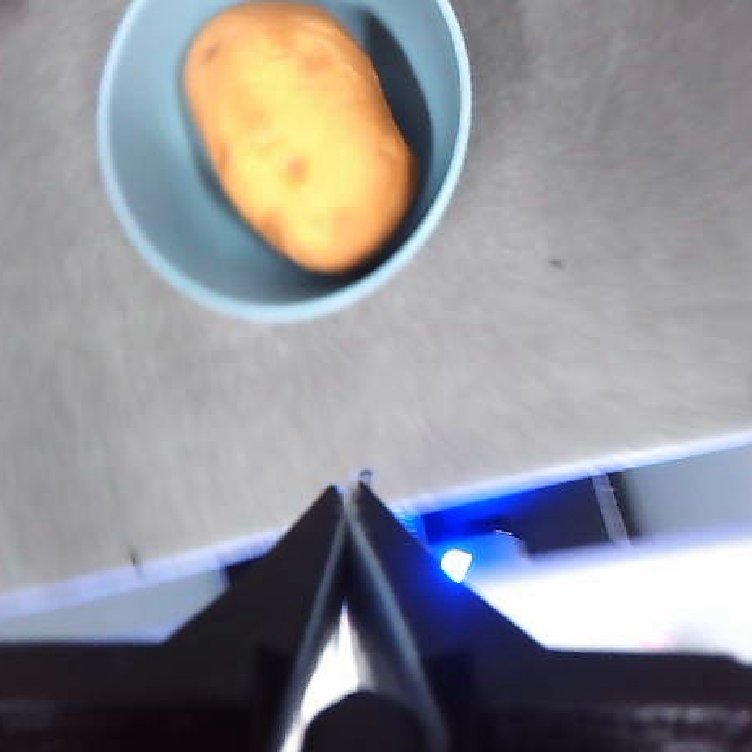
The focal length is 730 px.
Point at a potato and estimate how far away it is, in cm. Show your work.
Position in the image: (299, 132)
Opposite edges: (214, 171), (385, 97)
Apparent size = √((385 − 214)² + (171 − 97)²) = 186 px
True size ≈ 5.9 cm
Depth = focal length × true size / apparent size = 730 × 5.9 / 186 = 23.2 cm
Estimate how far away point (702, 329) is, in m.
0.244
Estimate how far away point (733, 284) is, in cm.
24.1
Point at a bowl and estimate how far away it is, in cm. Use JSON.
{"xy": [148, 185], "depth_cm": 24.8}
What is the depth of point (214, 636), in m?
0.080
